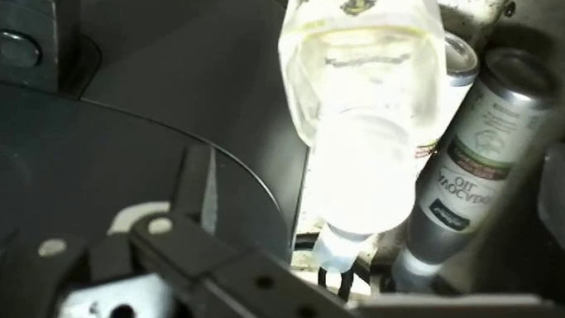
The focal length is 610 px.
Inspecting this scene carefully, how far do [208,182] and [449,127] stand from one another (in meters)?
0.291

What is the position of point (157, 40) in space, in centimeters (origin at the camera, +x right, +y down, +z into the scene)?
(-6.0, -5.7, 28.7)

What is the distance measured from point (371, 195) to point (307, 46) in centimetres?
5.7

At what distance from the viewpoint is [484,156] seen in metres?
0.382

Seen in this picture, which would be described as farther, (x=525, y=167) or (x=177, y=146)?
(x=525, y=167)

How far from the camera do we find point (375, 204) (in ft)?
0.662

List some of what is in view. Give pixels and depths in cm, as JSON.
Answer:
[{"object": "avocado oil can", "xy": [476, 152], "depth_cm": 38.4}, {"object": "bottle", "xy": [364, 7], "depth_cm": 21.3}]

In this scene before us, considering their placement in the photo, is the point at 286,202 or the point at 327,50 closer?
the point at 327,50

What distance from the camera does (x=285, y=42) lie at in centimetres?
21.8

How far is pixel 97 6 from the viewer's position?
11.49 inches

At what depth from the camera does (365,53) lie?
0.206m

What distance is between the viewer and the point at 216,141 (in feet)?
0.846

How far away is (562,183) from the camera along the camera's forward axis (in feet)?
0.502

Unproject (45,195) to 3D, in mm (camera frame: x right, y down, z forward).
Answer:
(-83, 12, 214)

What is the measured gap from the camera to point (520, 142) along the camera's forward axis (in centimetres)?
36.8

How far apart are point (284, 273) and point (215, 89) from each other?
0.192 m

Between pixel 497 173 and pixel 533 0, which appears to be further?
pixel 497 173
